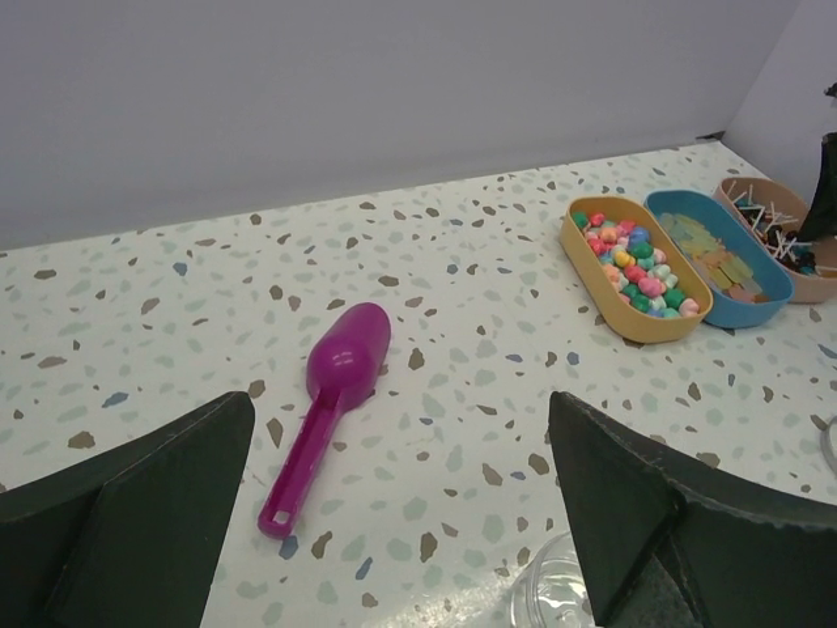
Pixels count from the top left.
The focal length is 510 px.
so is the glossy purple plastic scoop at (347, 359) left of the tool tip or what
Yes.
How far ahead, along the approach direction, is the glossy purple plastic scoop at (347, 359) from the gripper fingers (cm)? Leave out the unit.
16.6
